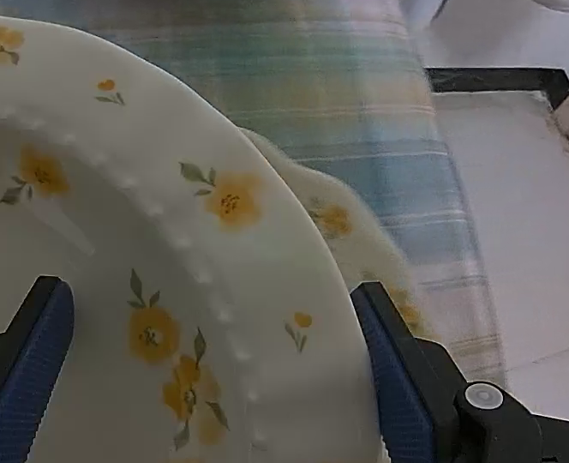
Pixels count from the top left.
Subtracting the depth of the point at (275, 254) from that of the point at (231, 31) gives 149 mm.
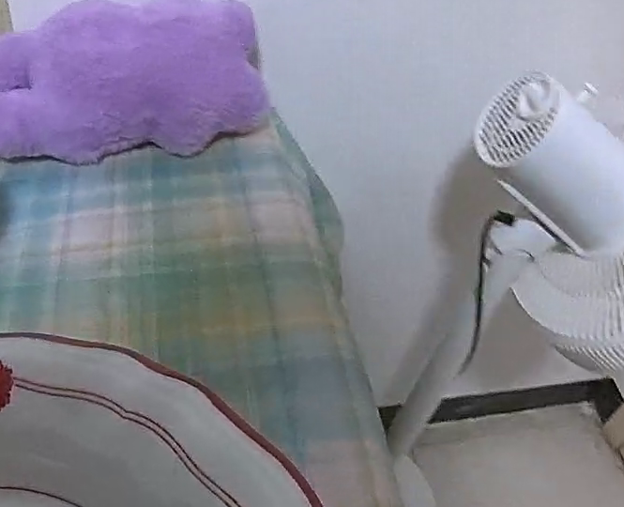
Subtracting the depth of the point at (91, 401) from that of the point at (492, 296) gives 430 mm.
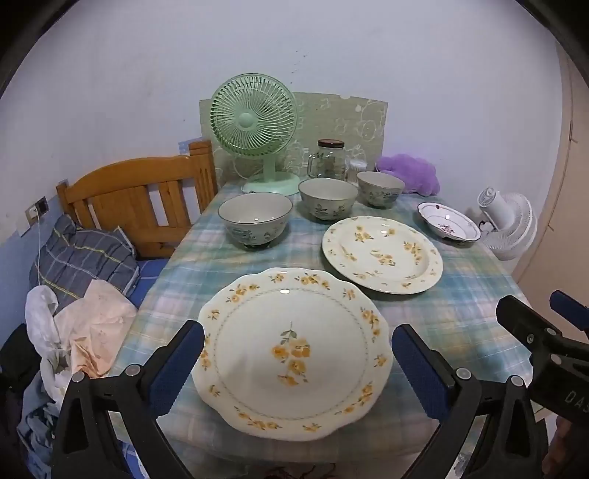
Subtracting the depth of the point at (363, 355) from that of the point at (431, 157) gives 421 mm.
